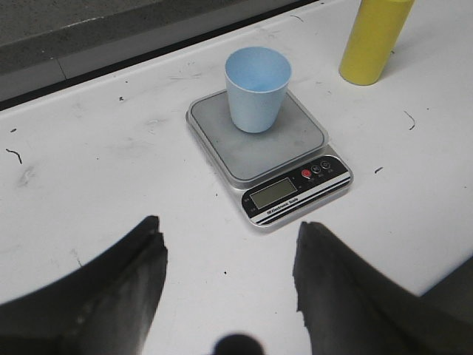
**From this photo, how wide is the cup at x=256, y=70? Roughly is fine.**
Roughly 7 centimetres

**Work out how long the cup at x=256, y=70 is. Roughly is fine.**
Roughly 10 centimetres

**What depth does the camera see the scale at? Roughly is fine.**
Roughly 44 centimetres

